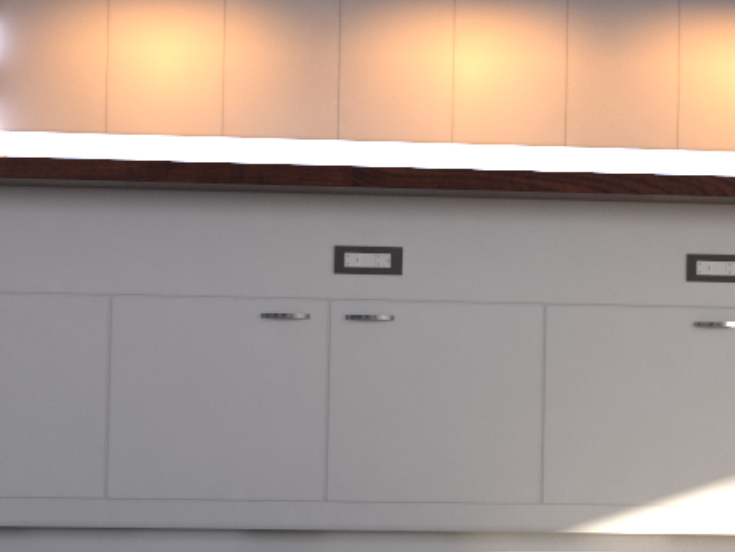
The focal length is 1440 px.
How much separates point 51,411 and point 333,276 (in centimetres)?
74

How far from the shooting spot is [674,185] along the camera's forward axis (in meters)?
3.35

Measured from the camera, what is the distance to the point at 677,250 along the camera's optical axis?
136 inches

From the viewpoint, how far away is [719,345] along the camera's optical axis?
3424 millimetres

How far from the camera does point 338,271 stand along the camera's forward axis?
348cm

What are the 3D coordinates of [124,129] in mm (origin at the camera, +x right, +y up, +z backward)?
(-1016, 612, -6247)

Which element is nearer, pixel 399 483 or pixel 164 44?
pixel 399 483

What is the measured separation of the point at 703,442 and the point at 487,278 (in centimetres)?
66

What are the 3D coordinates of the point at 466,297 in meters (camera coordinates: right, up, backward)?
(0.24, -0.05, -3.46)

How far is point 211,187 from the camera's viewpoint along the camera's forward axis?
345 cm

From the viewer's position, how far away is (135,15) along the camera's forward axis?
6290 millimetres

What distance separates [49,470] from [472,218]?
1166 mm

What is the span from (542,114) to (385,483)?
308 centimetres

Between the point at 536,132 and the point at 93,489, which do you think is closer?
the point at 93,489

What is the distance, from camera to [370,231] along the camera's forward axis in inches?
137

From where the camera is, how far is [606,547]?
345 cm

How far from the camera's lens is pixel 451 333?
3.45 meters

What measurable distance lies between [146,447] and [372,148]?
3.18m

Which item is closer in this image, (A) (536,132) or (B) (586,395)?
(B) (586,395)

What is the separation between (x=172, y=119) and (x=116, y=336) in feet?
9.44

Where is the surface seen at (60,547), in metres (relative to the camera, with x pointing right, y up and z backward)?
(-0.73, -0.65, -3.50)
